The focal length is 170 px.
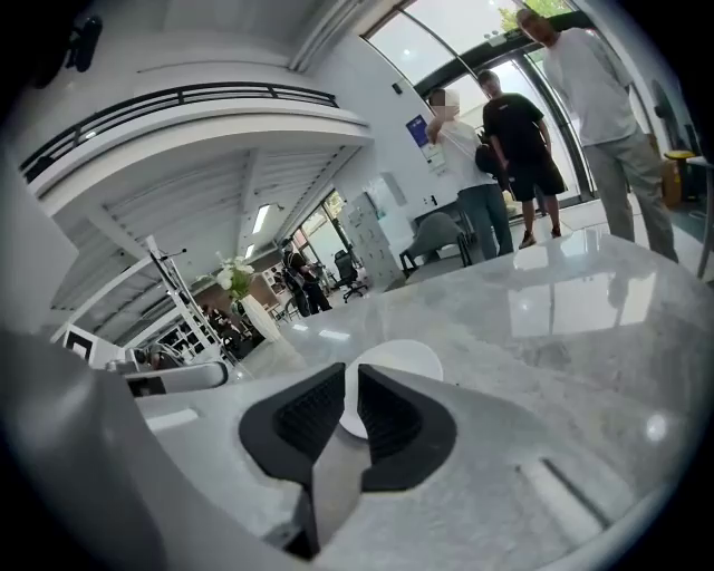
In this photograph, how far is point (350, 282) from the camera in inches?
154.86

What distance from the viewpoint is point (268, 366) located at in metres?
0.465

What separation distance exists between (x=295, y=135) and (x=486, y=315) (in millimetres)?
2410

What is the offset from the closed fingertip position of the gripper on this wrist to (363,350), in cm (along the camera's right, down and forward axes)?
(2.4, 8.1, 21.2)

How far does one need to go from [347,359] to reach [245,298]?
0.497 meters

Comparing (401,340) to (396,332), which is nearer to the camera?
(401,340)

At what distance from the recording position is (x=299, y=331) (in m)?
0.614

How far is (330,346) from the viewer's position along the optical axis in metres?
0.400

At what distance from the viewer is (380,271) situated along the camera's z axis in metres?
3.440

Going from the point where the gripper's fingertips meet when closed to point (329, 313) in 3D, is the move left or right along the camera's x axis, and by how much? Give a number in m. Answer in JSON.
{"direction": "left", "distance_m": 0.085}

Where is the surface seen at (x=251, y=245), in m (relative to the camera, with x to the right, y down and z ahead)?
(-3.029, -1.085, 4.473)

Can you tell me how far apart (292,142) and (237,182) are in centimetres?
114.5

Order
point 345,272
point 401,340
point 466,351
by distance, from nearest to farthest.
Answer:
point 466,351 < point 401,340 < point 345,272

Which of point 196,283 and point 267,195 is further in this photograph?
point 196,283

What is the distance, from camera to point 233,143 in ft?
3.777

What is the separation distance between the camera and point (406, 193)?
267.1cm

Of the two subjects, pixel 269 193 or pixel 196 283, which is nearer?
pixel 269 193

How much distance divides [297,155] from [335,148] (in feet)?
2.692

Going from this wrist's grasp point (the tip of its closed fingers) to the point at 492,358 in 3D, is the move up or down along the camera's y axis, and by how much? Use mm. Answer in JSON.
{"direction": "down", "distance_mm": 38}

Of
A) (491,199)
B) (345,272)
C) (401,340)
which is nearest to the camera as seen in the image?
(401,340)

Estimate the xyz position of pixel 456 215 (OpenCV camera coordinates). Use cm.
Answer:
(160.0, -104.6, 229.9)

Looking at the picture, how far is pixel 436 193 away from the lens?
2363 millimetres

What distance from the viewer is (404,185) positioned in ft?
8.598

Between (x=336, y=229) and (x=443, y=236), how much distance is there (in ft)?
12.223

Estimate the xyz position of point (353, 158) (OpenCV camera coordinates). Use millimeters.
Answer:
(-25, -2457, 2908)

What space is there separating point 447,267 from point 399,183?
2238 mm

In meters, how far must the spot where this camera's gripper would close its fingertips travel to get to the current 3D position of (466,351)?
0.181
